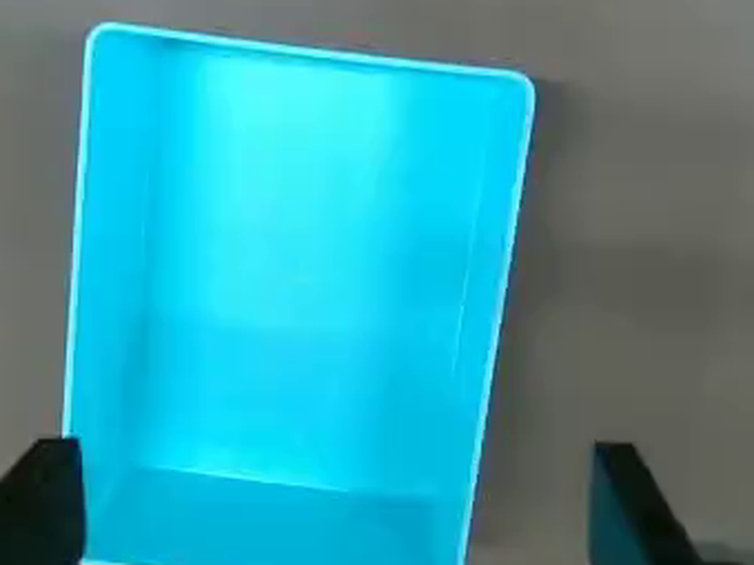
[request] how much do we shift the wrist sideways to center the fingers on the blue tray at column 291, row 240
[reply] Looks like 0.062 m left.
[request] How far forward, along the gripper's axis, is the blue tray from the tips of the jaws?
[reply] Approx. 0.414 m.
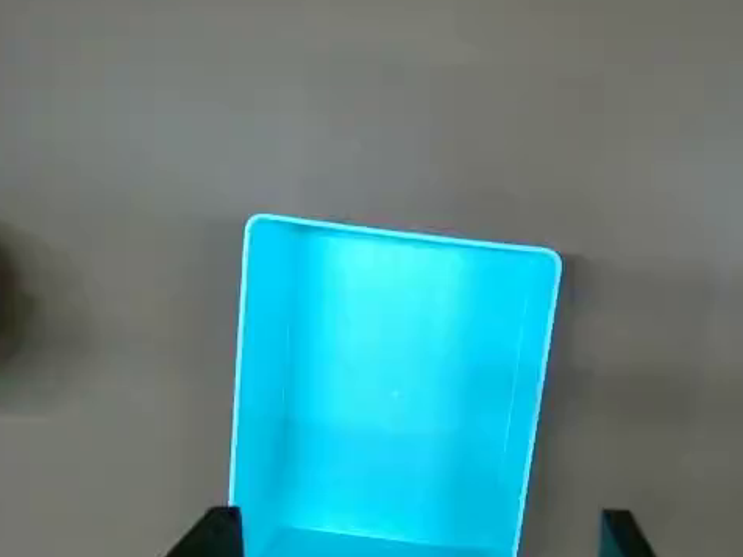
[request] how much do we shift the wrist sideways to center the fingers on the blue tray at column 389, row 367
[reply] Looks like 0.062 m left.
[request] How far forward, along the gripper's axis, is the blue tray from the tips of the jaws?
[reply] Approx. 0.413 m.
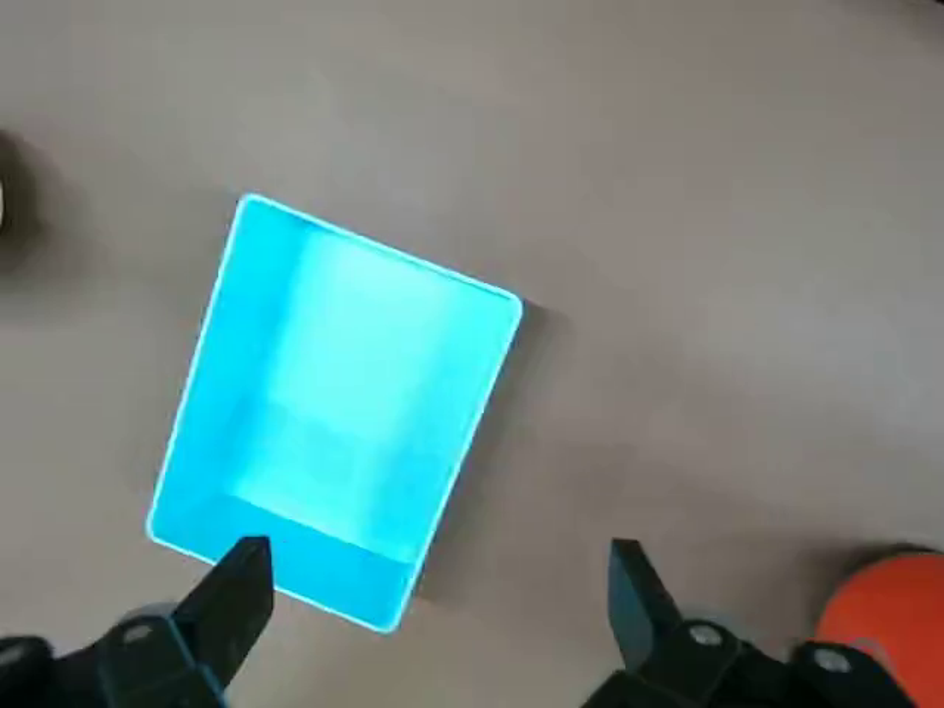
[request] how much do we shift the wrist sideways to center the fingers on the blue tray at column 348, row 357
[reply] Looks like 0.123 m left.
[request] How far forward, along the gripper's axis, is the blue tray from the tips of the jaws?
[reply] Approx. 0.413 m.
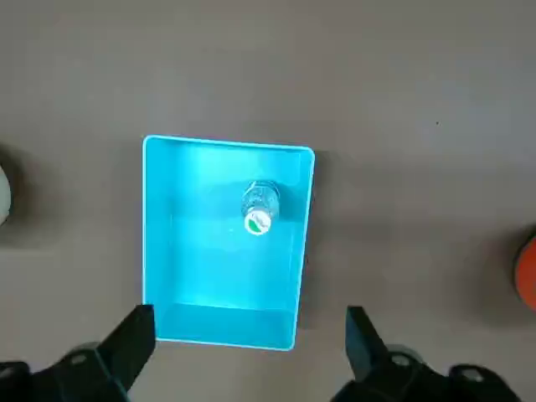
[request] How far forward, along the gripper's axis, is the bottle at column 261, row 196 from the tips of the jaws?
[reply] Approx. 0.306 m.
